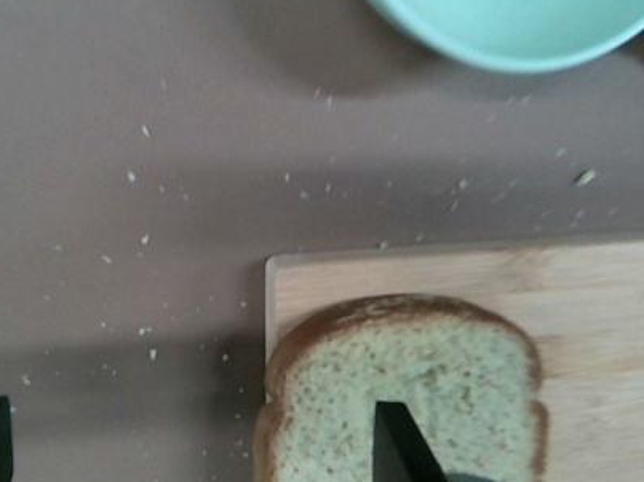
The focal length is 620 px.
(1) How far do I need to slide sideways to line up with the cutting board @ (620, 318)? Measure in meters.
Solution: right 0.164
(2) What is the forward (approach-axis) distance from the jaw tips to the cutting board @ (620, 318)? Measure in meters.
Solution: 0.080
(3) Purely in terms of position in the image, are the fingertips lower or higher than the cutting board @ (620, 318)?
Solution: lower
